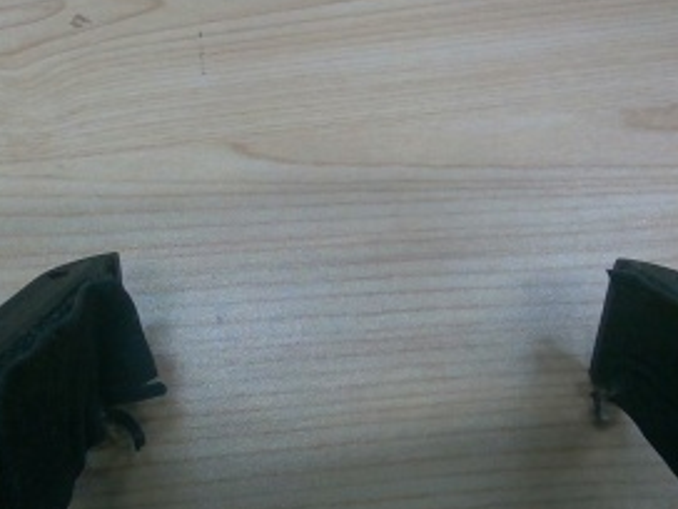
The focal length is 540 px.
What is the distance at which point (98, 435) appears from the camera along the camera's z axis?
0.085 meters

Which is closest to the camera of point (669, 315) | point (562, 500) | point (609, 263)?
point (669, 315)

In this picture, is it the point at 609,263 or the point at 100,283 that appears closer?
the point at 100,283

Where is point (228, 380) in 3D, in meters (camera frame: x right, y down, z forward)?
(-0.021, 0.024, 0.101)

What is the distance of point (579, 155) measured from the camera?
0.128 metres

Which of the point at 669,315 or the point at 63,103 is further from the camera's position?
the point at 63,103

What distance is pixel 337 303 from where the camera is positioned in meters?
0.109

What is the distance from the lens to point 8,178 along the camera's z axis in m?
0.118

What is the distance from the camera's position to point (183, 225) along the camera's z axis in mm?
115

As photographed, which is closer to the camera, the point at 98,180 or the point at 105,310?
the point at 105,310

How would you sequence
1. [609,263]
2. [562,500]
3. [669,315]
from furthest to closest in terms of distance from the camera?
[609,263] → [562,500] → [669,315]

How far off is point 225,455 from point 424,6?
0.123 metres

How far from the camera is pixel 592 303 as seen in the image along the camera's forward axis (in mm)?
113

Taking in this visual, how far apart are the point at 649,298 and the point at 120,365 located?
80 millimetres

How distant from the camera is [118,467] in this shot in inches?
3.69

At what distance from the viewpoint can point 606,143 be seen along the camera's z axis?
0.130 metres

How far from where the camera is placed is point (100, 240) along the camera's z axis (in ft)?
0.368

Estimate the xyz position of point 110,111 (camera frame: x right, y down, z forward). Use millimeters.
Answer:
(-54, -34, 127)

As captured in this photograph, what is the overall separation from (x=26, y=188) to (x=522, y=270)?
0.358 ft

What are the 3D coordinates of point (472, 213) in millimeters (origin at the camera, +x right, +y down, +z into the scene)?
(29, -9, 120)

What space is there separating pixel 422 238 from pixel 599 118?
0.184 feet

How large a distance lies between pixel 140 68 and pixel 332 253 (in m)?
0.069

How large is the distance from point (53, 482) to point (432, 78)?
0.384 feet
